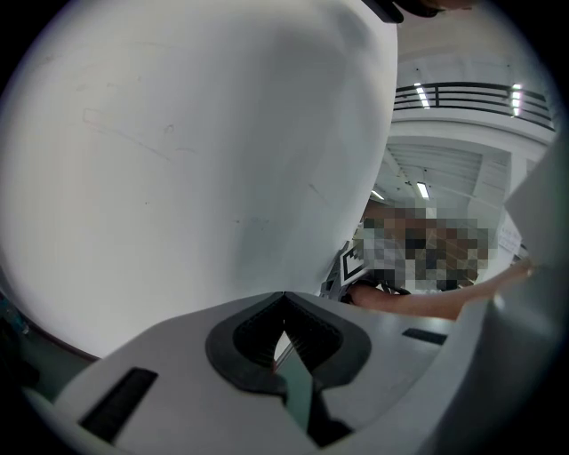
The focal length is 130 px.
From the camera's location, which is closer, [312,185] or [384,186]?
[312,185]

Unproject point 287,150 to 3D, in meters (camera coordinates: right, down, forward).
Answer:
(0.006, -0.112, 0.175)

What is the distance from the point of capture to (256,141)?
15.2 cm

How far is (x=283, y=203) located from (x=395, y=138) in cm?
276.3

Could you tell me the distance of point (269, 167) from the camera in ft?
0.573

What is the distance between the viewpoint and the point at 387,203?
5.746 m

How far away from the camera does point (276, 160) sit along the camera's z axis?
0.571 feet

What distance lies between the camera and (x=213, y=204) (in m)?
0.160

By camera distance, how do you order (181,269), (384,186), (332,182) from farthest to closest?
(384,186) > (332,182) > (181,269)

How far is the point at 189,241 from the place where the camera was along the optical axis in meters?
0.163

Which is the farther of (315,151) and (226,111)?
(315,151)

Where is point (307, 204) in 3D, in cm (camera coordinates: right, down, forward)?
(4.2, -4.2, 23.2)

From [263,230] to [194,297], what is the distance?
174mm

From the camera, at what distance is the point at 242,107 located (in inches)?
4.88

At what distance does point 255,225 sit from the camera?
0.659 feet

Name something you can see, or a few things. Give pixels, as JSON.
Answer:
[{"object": "white wall", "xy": [177, 150]}]

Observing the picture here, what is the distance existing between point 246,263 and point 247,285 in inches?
2.28

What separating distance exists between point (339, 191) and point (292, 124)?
15.8cm
